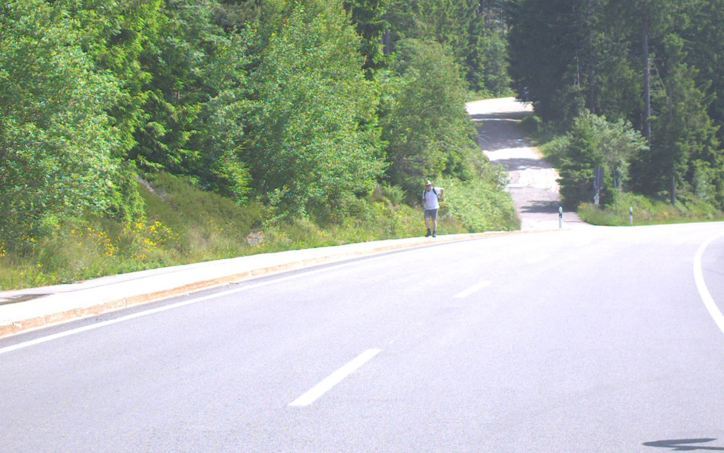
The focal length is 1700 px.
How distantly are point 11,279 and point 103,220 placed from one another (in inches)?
272

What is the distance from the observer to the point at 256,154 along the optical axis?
50123mm

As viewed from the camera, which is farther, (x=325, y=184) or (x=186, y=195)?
(x=325, y=184)

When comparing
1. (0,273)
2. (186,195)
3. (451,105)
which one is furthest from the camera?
(451,105)

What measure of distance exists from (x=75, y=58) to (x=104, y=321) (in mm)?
9328

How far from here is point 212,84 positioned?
48.2m

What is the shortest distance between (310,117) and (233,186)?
14.1 feet

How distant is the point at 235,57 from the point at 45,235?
58.9 feet

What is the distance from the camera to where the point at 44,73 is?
90.4ft

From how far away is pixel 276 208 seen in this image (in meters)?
45.1

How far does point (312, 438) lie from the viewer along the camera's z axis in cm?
1012

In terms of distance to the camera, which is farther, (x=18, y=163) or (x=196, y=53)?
(x=196, y=53)

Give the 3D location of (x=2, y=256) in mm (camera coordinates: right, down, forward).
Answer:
(-5274, 434, 24851)

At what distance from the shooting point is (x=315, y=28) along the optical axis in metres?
47.1

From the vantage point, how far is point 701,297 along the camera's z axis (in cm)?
2454

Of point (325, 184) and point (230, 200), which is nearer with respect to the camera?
point (230, 200)

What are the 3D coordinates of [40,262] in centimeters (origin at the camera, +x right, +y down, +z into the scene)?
(-508, 57, 2676)

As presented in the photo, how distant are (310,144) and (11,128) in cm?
2211

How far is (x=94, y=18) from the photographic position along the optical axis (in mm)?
32710

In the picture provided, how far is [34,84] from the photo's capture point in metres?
26.2

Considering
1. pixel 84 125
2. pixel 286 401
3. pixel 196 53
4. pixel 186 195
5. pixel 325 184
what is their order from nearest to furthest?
pixel 286 401 → pixel 84 125 → pixel 186 195 → pixel 196 53 → pixel 325 184

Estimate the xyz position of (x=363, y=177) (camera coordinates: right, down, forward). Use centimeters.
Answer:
(5, -143, 5000)

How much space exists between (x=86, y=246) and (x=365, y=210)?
26.7 metres
